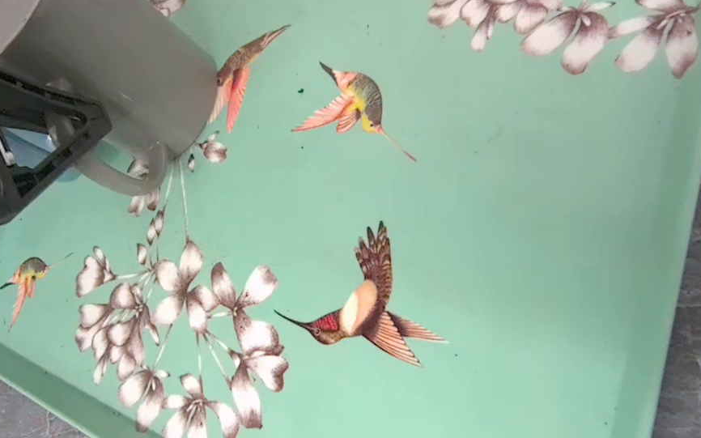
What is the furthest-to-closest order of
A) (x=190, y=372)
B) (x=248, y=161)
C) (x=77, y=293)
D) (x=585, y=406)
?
1. (x=77, y=293)
2. (x=248, y=161)
3. (x=190, y=372)
4. (x=585, y=406)

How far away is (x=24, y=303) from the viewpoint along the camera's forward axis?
0.37m

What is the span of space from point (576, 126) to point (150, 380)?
242mm

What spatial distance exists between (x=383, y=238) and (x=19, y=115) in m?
0.18

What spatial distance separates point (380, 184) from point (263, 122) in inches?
3.40

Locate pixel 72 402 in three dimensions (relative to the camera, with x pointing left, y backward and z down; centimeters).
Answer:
(16.7, -30.8, 10.3)

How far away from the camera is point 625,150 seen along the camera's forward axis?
0.739 feet

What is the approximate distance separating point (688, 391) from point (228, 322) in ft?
0.64

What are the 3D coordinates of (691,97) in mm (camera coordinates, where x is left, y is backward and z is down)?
(-120, -214, -40)

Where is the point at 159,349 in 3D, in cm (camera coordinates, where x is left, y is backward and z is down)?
(10.8, -29.7, 6.9)

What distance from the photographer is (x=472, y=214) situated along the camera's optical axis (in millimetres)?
243

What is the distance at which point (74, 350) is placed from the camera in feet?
1.08

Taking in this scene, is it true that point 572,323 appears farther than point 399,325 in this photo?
No

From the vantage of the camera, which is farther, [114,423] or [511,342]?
[114,423]

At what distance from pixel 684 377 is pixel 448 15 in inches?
6.97

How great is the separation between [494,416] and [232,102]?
0.22 metres

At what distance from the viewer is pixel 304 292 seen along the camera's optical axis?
26.7cm

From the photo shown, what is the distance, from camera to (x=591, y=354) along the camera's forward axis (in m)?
0.21

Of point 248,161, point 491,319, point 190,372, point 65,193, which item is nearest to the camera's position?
point 491,319

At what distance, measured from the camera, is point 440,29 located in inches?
10.99

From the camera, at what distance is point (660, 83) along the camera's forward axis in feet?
0.75

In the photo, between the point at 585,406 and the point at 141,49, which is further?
the point at 141,49

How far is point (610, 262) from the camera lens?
0.705 ft
